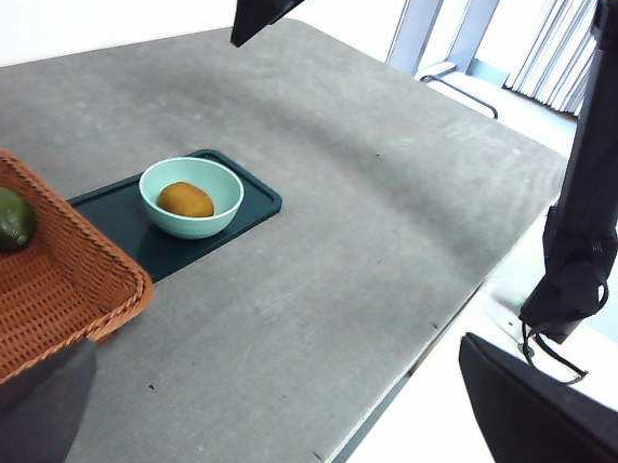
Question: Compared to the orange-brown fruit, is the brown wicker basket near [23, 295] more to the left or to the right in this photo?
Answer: left

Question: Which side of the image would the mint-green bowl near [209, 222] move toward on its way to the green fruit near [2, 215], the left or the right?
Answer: left

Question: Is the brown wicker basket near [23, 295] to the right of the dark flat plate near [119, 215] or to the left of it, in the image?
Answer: left

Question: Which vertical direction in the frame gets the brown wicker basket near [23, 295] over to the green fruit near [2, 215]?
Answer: up

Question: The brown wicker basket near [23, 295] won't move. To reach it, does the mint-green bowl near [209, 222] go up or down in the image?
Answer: down

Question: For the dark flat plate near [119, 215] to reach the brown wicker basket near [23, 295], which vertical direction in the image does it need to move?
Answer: down

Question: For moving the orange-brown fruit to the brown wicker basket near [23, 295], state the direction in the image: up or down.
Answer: down

